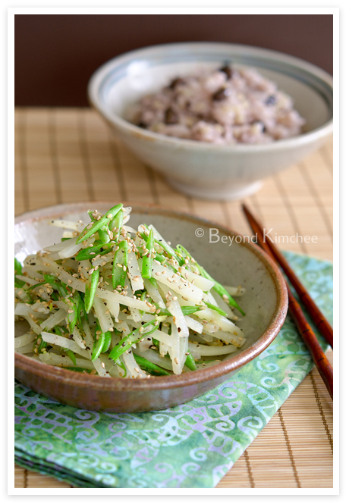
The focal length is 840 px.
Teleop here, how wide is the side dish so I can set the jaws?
about 12.8 centimeters

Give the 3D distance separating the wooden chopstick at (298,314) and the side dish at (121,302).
about 12.9 centimeters

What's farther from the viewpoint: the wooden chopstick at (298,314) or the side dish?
the wooden chopstick

